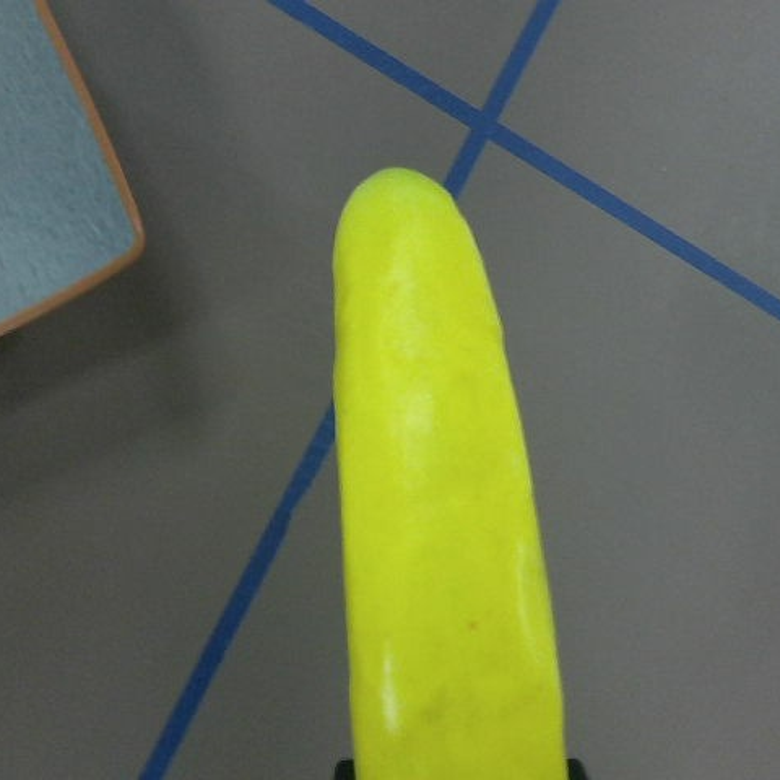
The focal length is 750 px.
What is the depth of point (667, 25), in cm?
40.7
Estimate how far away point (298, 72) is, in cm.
37.1
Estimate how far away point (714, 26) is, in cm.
41.2
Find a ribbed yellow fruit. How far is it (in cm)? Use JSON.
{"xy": [450, 621], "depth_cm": 12.9}
